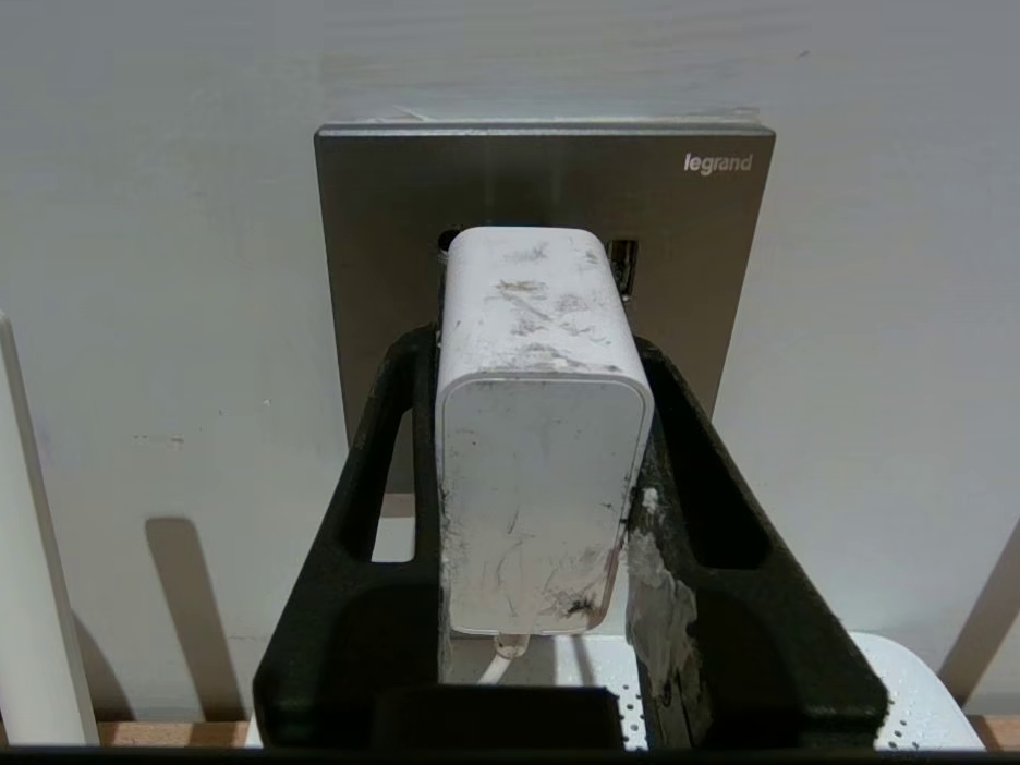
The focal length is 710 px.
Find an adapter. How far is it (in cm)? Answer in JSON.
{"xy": [535, 416], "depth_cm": 9.7}
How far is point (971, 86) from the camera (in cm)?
13.3
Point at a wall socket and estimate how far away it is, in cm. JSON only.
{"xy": [702, 231], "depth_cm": 13.8}
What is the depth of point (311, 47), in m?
0.129
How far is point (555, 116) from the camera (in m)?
0.135
